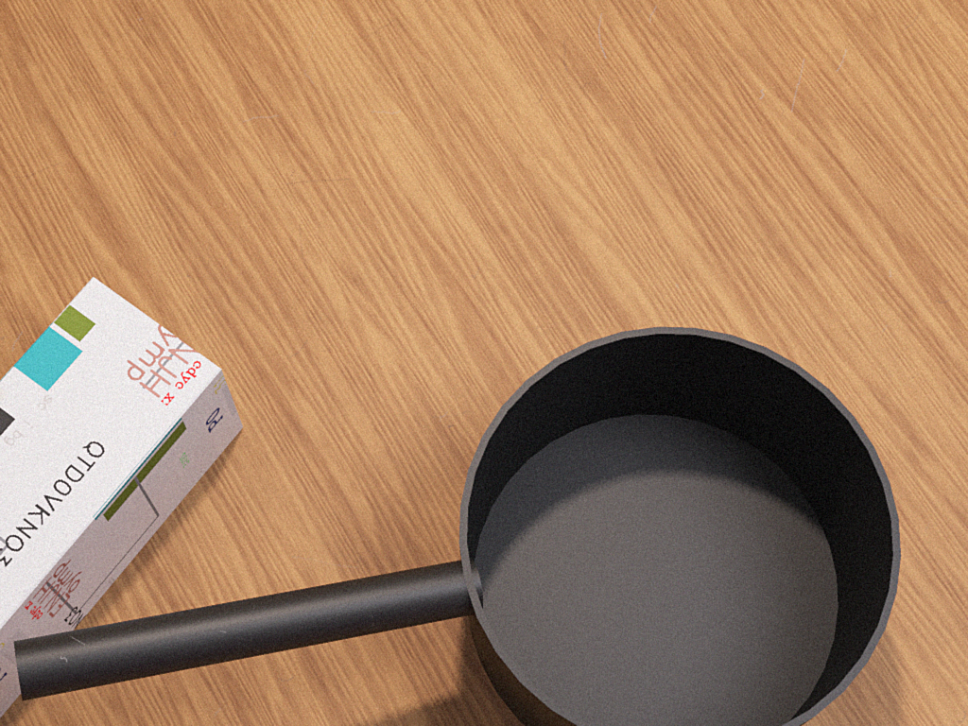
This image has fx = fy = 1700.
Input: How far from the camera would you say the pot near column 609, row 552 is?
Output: 74.4 centimetres.
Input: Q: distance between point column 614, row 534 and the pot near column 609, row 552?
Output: 0.9 centimetres.
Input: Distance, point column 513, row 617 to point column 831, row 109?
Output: 29.7 centimetres.
